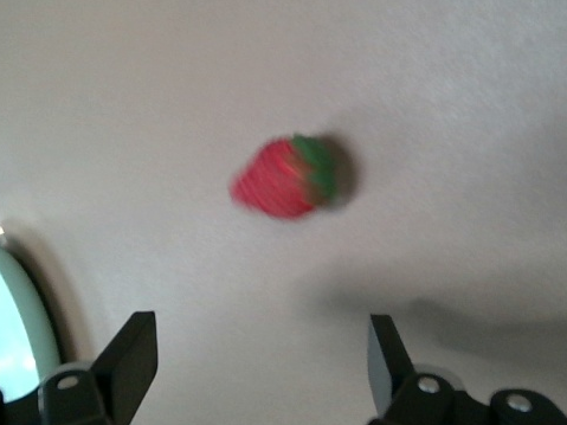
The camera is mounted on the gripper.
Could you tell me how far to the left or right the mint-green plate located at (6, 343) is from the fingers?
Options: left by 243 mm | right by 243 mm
left by 243 mm
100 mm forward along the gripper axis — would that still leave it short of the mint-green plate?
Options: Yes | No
Yes
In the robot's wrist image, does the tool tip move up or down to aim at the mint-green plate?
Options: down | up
down
